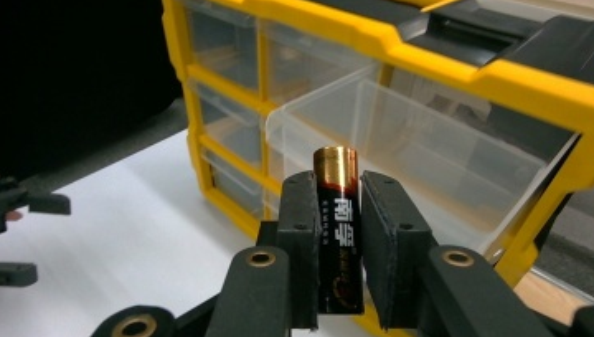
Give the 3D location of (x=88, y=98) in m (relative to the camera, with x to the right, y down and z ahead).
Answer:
(-0.570, -0.191, 1.000)

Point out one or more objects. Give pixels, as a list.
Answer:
- pulled-out clear drawer (421,159)

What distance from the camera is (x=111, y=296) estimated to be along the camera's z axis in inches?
16.68

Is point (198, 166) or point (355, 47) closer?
point (355, 47)

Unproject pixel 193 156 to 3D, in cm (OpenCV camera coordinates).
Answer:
(-14.2, -1.7, 50.2)

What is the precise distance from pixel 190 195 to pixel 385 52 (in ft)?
1.360

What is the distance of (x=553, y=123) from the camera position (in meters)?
0.176

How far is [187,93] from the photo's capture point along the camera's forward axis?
445 millimetres

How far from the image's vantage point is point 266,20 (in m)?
0.294

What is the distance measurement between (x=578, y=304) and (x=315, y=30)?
0.474 metres

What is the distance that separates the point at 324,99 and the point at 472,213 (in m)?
0.112

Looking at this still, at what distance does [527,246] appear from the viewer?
0.219 m

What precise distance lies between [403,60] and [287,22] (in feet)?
0.336

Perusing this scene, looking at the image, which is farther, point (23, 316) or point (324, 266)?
point (23, 316)

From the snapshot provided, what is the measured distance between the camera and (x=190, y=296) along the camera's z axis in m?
0.424

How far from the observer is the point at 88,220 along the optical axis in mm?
516

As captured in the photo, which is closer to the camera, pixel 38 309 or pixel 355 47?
pixel 355 47

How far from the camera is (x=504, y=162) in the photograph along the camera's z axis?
18.1 centimetres
